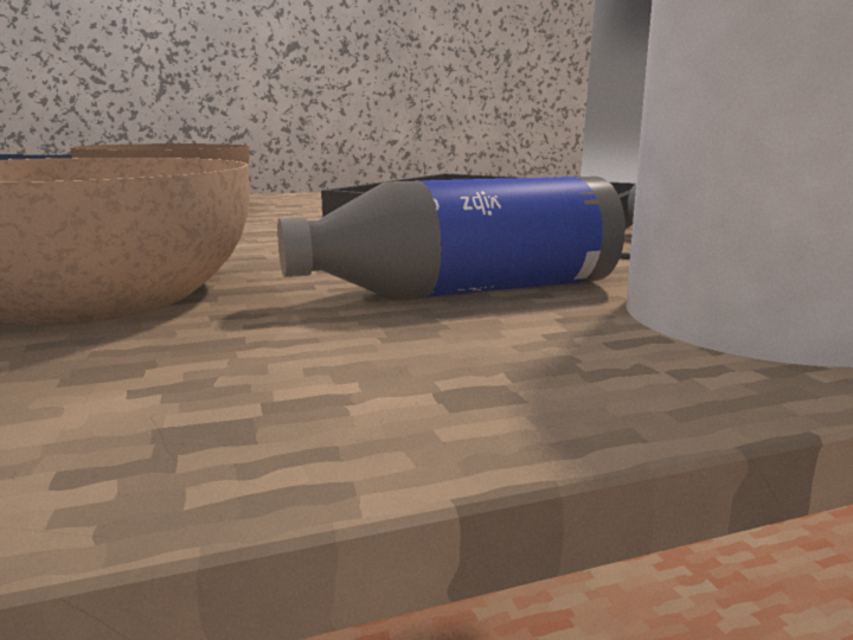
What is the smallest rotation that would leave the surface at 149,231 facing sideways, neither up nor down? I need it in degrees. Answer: 11°
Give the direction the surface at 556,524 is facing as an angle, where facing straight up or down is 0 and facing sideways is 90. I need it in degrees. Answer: 90°
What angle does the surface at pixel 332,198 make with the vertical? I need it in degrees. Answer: 0°
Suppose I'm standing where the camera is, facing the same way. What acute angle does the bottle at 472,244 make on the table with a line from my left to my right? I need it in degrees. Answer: 20°
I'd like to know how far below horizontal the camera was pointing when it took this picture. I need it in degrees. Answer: 18°
